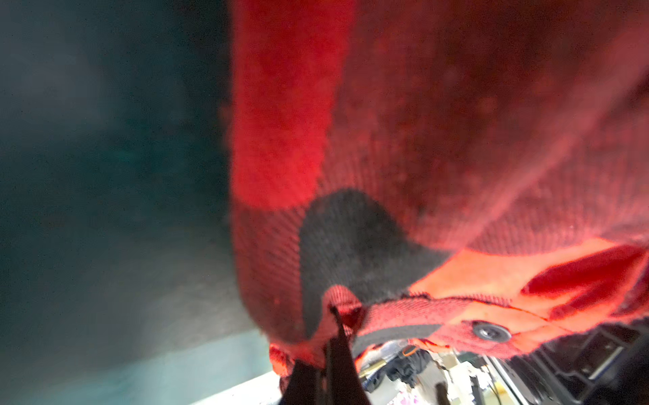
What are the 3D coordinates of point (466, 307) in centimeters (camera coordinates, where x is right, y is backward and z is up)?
(5.3, -8.4, -3.8)

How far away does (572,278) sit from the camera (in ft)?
0.233

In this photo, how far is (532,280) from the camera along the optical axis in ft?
0.255

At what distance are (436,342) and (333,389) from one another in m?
0.070

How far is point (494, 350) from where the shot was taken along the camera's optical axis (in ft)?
0.353

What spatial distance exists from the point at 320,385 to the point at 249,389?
0.129 m

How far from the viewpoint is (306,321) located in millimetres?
71

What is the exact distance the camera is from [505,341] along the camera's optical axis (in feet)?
0.323

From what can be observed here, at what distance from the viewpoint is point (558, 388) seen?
0.168 m

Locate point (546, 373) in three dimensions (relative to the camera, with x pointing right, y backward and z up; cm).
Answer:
(17.9, -18.1, -13.1)

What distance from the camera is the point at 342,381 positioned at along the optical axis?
0.203 feet

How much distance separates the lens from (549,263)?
6.7 cm

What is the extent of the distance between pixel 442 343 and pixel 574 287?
0.056 meters

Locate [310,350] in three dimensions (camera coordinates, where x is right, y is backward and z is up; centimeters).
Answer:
(-0.4, -7.0, -4.4)

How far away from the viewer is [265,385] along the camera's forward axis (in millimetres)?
167
